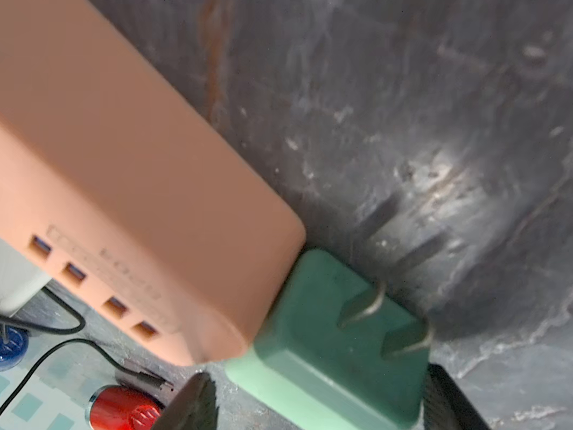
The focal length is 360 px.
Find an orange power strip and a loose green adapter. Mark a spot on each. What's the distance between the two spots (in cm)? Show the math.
Orange power strip: at (31, 136), depth ≈ 6.7 cm
Loose green adapter: at (333, 349), depth ≈ 8.3 cm
Gap across the image ≈ 7.1 cm
Depth gap = 8.3 - 6.7 = 1.6 cm
Distance = √(gap across the image² + depth gap²) = √(7.1² + 1.6²) = 7.3 cm
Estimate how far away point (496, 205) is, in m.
0.071
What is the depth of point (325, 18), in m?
0.062
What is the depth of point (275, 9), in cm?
6.4
